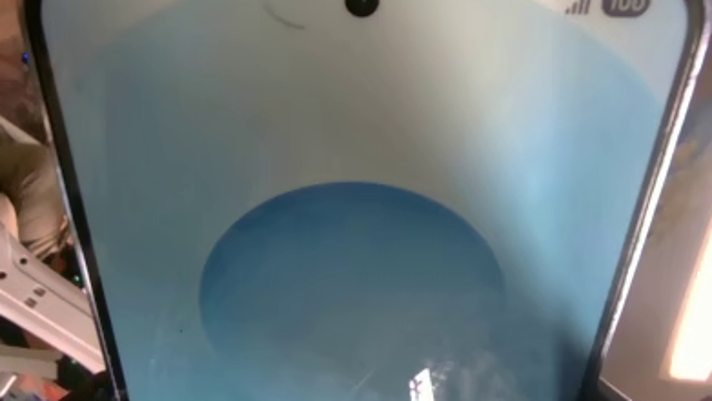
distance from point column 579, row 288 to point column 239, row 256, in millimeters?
roughly 44 mm
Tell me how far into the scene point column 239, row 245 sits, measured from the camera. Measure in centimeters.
About 7.4 cm.
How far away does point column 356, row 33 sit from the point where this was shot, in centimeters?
Approximately 6.2 cm.
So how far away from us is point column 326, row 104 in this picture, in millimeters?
Approximately 65 mm.
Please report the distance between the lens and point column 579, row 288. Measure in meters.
About 0.077 m.
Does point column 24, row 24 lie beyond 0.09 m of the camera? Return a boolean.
false
